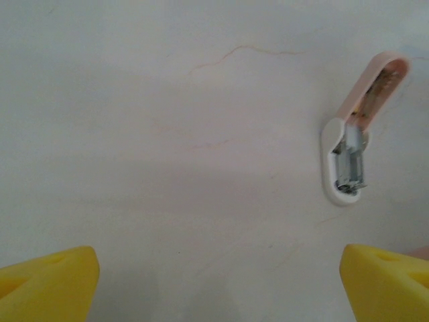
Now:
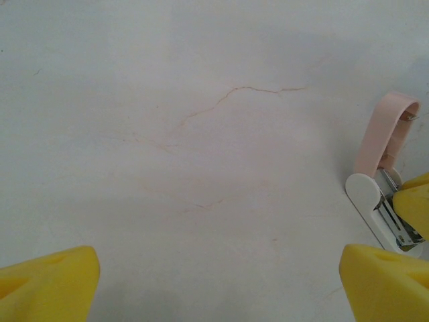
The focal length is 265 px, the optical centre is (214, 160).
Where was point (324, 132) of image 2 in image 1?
[317, 93]
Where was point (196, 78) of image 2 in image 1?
[203, 33]
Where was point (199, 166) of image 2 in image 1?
[206, 111]
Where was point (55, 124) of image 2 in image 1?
[71, 61]
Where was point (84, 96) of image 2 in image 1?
[97, 38]
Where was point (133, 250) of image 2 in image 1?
[148, 177]
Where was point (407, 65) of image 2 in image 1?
[394, 43]
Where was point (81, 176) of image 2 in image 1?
[98, 110]
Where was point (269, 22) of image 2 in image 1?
out of view
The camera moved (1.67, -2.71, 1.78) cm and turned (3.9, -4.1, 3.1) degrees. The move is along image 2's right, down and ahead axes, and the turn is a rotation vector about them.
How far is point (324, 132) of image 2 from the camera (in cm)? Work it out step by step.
Match in image 1: (317, 93)
Lens distortion: small
Corrected for the turn = (317, 93) rotated by (-3.9, 4.1, -3.1) degrees = (334, 104)
Shift in y = 104 - 132 = -28 px
Pixels from centre = 104 - 160 = -56 px
Depth = (focal length × move down - pixels from centre × move ahead) / shift = (265 × (-2.71) - (-56) × 1.78) / (-28) = (-718.15 - (-99.68)) / (-28) = -618.47 / (-28) = 22.1 cm
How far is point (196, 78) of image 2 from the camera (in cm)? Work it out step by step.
Match in image 1: (203, 33)
Lens distortion: small
Corrected for the turn = (203, 33) rotated by (-3.9, 4.1, -3.1) degrees = (216, 55)
Shift in y = 55 - 78 = -23 px
Pixels from centre = 55 - 160 = -105 px
Depth = (focal length × move down - pixels from centre × move ahead) / shift = (265 × (-2.71) - (-105) × 1.78) / (-23) = (-718.15 - (-186.9)) / (-23) = -531.25 / (-23) = 23.1 cm
